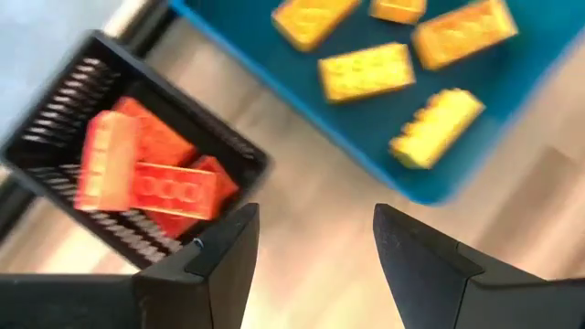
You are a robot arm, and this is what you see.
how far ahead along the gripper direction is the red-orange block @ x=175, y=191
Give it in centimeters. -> 8.8 centimeters.
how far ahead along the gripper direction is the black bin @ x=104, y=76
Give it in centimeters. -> 13.8 centimeters.
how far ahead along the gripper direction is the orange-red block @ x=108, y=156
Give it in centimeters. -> 8.3 centimeters.
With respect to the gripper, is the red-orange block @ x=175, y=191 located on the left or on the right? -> Left.
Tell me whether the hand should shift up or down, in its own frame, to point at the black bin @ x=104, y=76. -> Up.
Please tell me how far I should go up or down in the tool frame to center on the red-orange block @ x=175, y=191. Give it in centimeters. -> 3.0 centimeters down.
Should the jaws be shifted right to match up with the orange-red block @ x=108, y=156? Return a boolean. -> False
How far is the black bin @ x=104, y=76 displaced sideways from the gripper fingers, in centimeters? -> 15.6 centimeters left.
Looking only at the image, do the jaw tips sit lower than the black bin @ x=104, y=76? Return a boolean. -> True.
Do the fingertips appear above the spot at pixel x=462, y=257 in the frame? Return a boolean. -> True.
